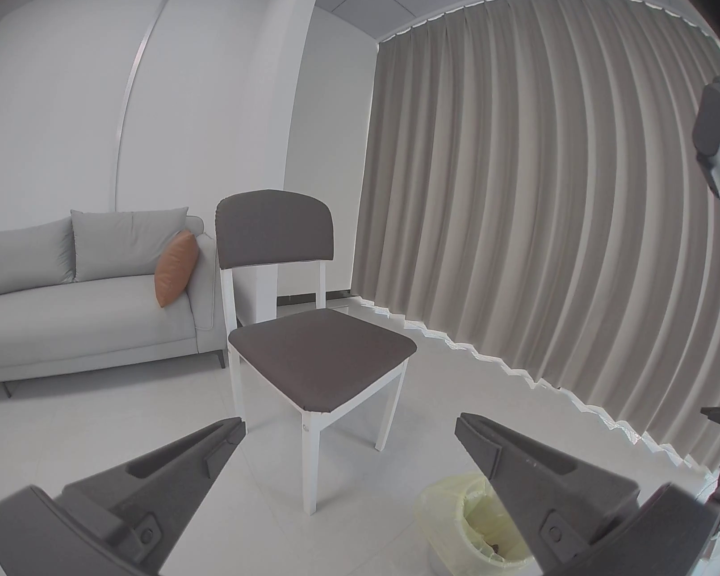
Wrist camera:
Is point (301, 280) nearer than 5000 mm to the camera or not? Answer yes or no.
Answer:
yes
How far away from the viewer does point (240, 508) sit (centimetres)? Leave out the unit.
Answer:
41.3
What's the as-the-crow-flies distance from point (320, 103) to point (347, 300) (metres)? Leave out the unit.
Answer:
1.916
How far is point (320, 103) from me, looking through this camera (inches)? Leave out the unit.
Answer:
68.3
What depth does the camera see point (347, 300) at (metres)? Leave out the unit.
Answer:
2.420
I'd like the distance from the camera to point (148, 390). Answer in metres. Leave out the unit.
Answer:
0.719
